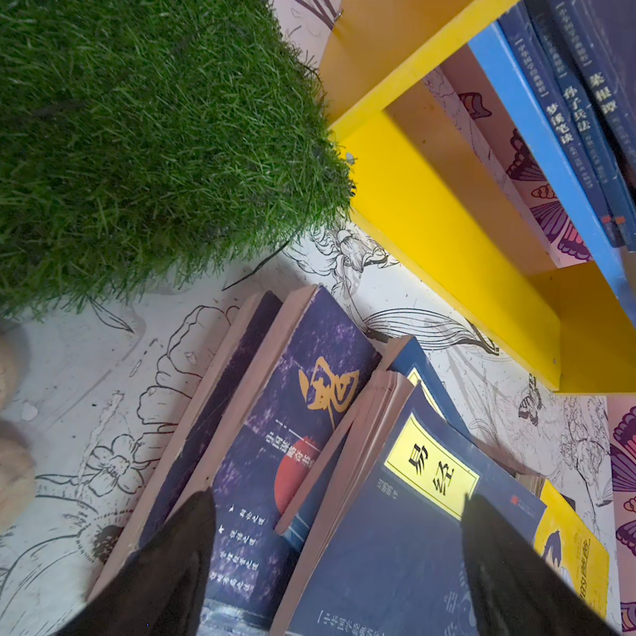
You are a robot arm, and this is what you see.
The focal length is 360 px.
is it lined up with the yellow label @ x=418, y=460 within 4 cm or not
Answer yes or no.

No.

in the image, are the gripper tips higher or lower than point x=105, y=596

Higher.

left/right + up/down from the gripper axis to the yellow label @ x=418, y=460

5.1 cm to the right, 8.3 cm down.

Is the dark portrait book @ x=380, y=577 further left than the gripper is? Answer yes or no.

No.

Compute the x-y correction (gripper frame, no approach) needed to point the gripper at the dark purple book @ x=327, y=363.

0.4 cm to the left, 2.5 cm down.

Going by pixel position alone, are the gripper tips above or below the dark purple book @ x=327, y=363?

Below.

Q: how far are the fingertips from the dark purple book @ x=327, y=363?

10.6 cm.

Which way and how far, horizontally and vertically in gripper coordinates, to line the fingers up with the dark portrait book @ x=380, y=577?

2.5 cm to the right, 11.8 cm down.

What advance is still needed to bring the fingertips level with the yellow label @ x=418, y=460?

9.1 cm.

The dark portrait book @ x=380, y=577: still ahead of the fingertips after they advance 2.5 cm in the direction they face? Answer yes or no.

Yes.

